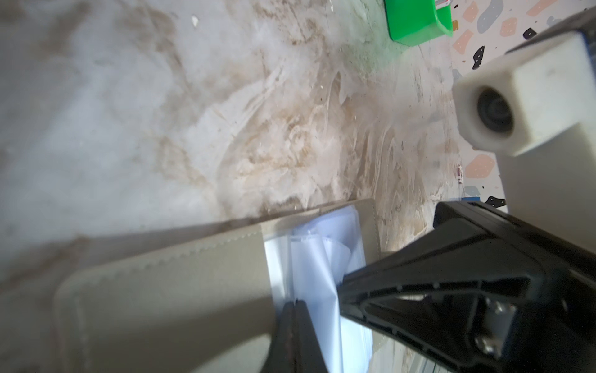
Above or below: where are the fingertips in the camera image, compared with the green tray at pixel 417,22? below
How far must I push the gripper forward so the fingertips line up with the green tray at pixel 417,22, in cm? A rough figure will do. 18 centimetres
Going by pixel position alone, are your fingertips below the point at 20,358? nope
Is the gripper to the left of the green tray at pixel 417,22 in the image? yep
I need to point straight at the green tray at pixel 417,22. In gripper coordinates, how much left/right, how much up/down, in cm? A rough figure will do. right 12 centimetres, then up 14 centimetres
